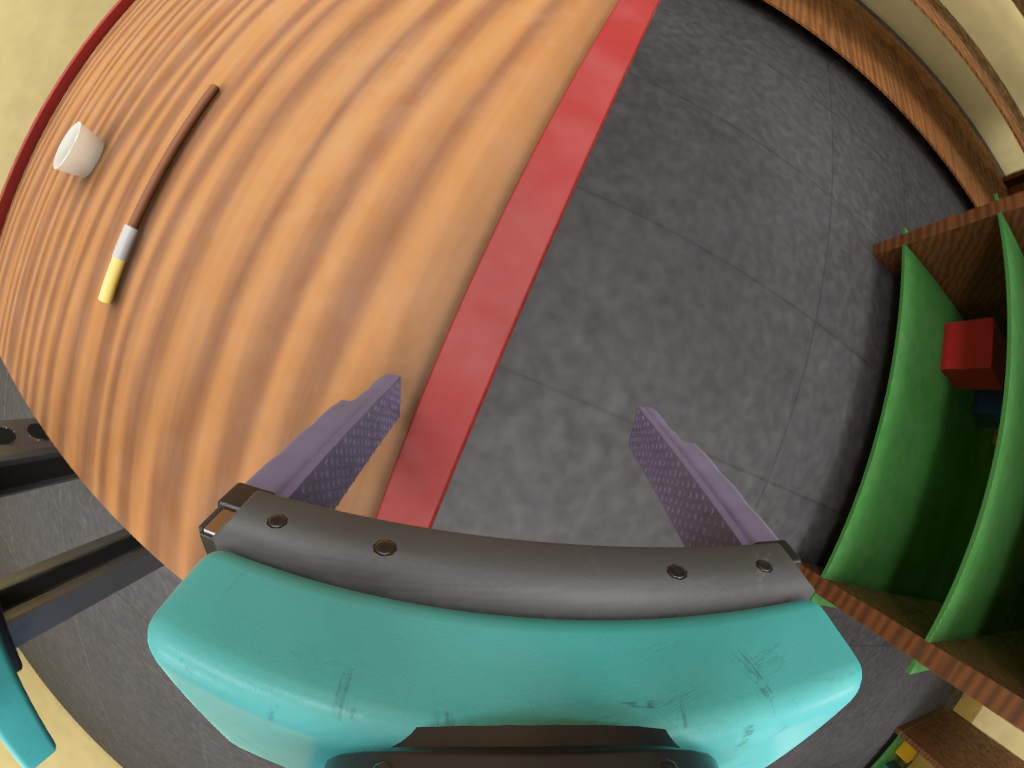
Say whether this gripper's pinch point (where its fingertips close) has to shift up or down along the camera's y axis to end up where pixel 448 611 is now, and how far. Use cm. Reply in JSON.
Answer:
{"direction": "down", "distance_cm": 2.2}

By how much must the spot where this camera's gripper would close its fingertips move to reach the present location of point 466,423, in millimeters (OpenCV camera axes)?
(-26, 5, -14)

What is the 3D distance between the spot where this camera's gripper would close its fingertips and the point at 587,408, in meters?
0.898

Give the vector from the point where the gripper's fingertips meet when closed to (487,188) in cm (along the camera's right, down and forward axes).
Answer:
(-1.9, -13.7, 1.5)

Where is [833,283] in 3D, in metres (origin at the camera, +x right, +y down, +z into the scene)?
(1.234, -0.386, 1.101)

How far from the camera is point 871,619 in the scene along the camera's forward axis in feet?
2.084

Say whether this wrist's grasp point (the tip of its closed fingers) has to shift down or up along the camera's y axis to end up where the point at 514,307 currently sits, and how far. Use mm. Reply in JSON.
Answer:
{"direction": "up", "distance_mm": 54}

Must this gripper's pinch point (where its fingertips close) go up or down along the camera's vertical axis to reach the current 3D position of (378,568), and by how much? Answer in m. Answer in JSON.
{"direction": "down", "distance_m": 0.018}

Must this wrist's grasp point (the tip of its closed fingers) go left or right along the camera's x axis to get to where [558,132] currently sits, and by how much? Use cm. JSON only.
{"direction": "right", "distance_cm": 2.4}

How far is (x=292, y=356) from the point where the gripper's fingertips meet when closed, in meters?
0.147

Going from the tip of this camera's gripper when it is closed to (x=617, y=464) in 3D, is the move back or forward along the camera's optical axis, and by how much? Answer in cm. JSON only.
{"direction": "forward", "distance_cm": 87.5}

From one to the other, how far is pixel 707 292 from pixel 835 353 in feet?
2.053

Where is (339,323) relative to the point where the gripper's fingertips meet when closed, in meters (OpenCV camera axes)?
(-0.109, -0.052, 0.013)

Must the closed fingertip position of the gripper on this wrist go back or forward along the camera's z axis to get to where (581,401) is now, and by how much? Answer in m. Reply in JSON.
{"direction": "forward", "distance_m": 0.871}

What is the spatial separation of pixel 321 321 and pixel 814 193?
1755 millimetres

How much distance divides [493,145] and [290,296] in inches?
6.50

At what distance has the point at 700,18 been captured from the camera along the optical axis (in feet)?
3.556

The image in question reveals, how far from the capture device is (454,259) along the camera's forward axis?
22.2 centimetres

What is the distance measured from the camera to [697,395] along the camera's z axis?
42.83 inches

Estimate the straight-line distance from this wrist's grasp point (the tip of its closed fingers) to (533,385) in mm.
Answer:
870
